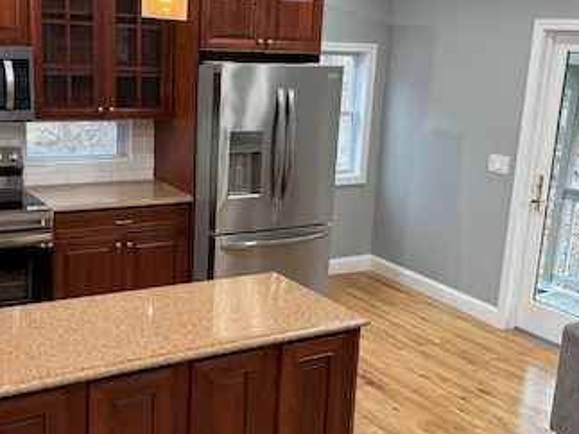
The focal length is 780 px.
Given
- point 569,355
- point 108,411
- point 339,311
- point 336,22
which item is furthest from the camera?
point 336,22

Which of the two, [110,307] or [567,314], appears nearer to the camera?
[110,307]

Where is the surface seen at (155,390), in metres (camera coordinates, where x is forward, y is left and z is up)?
(2.47, 0.43, -0.56)

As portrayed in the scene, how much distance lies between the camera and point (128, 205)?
465cm

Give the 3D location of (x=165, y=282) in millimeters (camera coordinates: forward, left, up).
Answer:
(4942, 794, -419)

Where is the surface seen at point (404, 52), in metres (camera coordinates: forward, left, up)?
(6.20, -0.90, 1.29)

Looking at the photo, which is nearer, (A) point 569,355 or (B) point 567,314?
(A) point 569,355

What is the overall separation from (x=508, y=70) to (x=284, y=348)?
3348 mm

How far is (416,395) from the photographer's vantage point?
4395mm

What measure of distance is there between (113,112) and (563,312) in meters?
3.17

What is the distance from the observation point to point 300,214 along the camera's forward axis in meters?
5.02

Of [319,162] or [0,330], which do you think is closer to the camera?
[0,330]

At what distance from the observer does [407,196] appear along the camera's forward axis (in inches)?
247

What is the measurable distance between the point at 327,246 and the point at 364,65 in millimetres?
1803

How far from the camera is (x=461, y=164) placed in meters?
5.75

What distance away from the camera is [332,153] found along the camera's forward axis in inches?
200

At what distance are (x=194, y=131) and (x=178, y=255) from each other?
2.61ft

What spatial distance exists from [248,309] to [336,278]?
11.8 feet

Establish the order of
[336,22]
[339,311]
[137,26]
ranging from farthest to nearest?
1. [336,22]
2. [137,26]
3. [339,311]

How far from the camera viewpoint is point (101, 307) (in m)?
2.76

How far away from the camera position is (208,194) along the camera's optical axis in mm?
4743

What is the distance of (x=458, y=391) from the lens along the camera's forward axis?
448 cm

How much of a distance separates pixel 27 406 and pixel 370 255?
4.68 m
